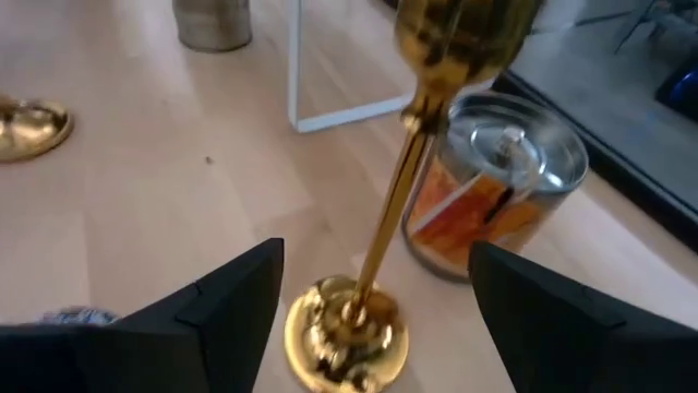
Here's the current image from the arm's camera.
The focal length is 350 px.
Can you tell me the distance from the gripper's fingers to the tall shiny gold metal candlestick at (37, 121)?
Distance from the fingertips to the tall shiny gold metal candlestick at (37, 121): 28.6 centimetres.
